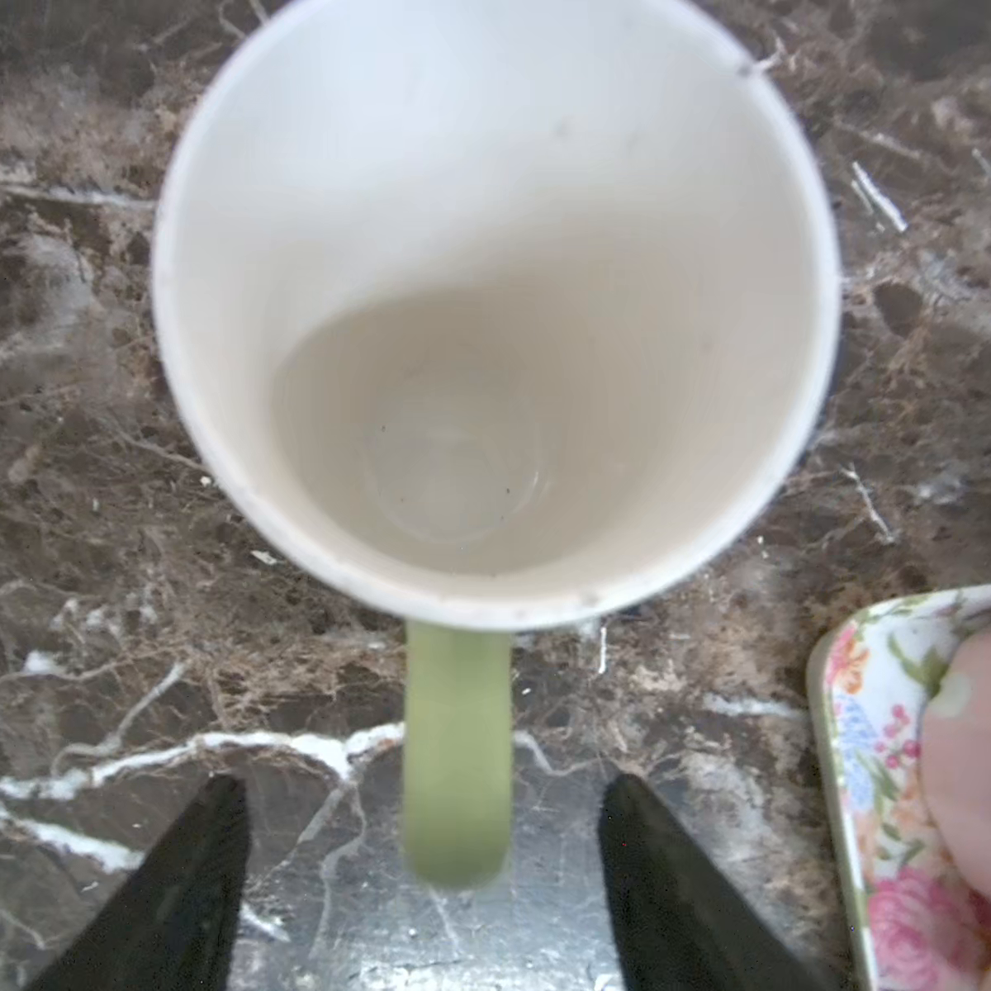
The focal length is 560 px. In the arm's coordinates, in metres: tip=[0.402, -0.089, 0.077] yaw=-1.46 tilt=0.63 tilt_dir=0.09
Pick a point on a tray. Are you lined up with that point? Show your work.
Tray: at (927, 931)
Spot straight below the gripper: (413, 724)
Error right in the image ≈ 0.143 m
Error up in the image ≈ -0.052 m
Image right, in the arm's axes = (cos(yaw), sin(yaw)) = (cos(-1.46), sin(-1.46)) = (0.111, -0.994)
Image up, in the arm's axes = (-sin(yaw), cos(yaw)) = (0.994, 0.111)
Move = error right × image right + error up × image up = 0.143 × (0.111, -0.994) + (-0.052) × (0.994, 0.111) = (-0.036, -0.148) m
New position = tip + move = (0.402, -0.089) + (-0.036, -0.148) = (0.366, -0.237) m
Length of the move = √((-0.036)² + (-0.148)²) = 0.152 m
Lined up (within 0.02 m)? 0.152 ≥ 0.02, so no
